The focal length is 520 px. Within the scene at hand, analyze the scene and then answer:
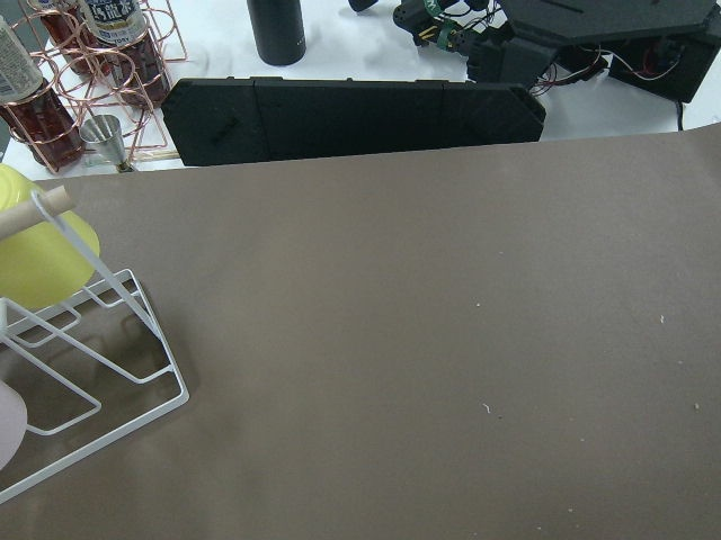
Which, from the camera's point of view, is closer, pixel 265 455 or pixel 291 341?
pixel 265 455

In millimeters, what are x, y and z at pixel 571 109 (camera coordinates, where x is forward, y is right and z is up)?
(689, 277, 215)

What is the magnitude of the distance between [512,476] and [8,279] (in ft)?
1.172

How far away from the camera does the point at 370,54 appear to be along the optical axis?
75.8cm

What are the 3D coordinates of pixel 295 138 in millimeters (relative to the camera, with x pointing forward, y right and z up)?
(559, -70, 143)

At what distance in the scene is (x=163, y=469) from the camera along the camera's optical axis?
37.3 centimetres

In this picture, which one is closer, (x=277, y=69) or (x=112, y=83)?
(x=112, y=83)

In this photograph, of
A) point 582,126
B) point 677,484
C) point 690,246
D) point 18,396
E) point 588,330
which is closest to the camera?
point 18,396

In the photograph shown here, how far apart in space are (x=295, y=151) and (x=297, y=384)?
10.94 inches

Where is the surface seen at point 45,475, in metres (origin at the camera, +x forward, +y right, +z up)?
(0.369, -0.223, -0.144)

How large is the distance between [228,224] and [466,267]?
21.9 centimetres

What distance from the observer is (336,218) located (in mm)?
482

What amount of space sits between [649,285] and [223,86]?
42.8cm

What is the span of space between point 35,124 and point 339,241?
385 mm

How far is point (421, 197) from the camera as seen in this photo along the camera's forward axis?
0.492 metres

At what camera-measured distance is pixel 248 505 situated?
36.0 centimetres

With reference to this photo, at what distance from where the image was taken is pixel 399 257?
45.9 cm

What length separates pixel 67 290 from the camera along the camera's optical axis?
35.6 centimetres

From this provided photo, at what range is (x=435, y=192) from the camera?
19.44 inches

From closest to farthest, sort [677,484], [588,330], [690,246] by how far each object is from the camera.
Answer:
[677,484], [588,330], [690,246]

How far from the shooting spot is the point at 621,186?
493 millimetres

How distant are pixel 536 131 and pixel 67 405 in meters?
0.493
